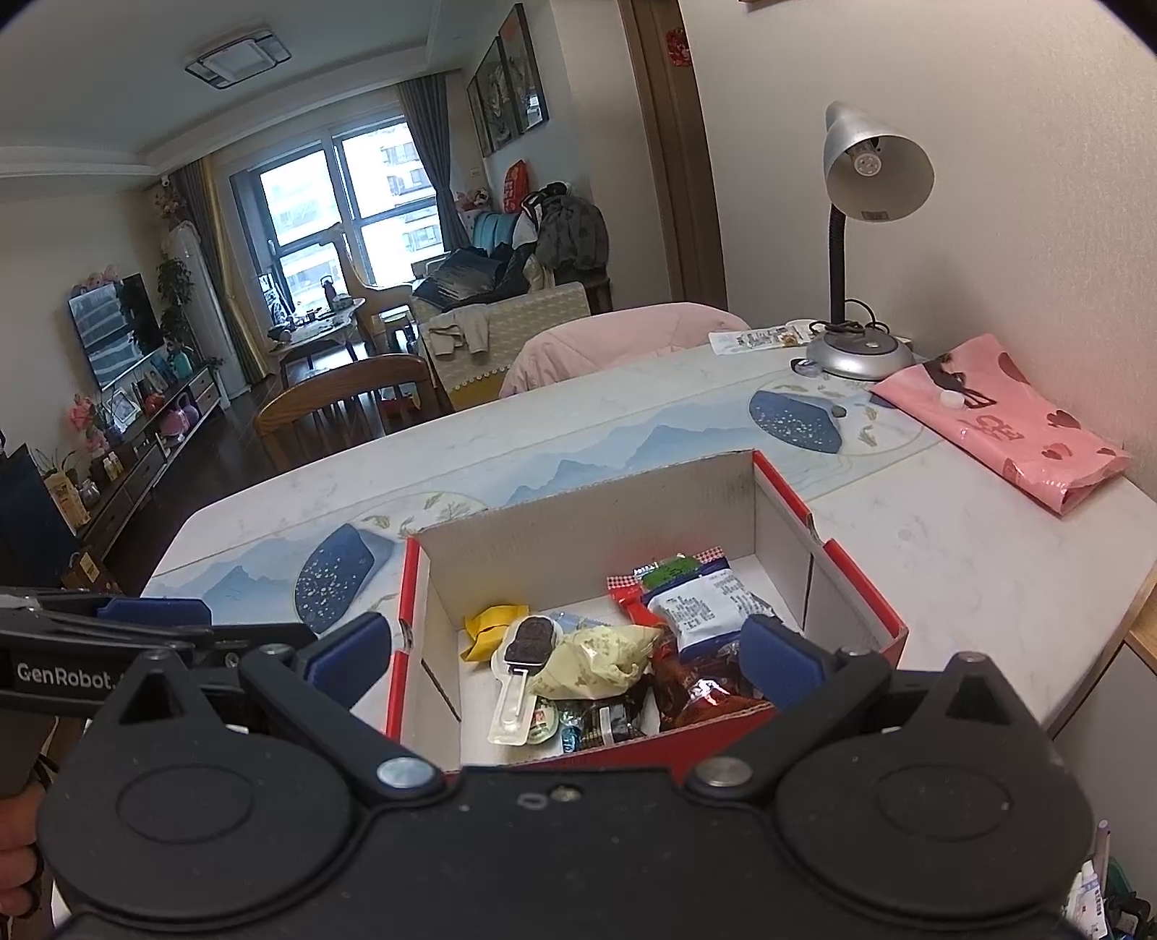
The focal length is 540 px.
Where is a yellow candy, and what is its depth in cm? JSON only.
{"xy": [492, 625], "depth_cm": 41.6}
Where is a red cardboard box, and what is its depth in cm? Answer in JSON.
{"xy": [860, 580], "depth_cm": 27.4}
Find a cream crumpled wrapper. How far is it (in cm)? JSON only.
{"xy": [598, 652], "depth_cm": 32.9}
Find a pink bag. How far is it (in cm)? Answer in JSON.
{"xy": [1004, 426], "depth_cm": 51.0}
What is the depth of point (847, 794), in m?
0.05
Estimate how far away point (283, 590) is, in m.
0.55
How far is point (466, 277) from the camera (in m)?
2.60
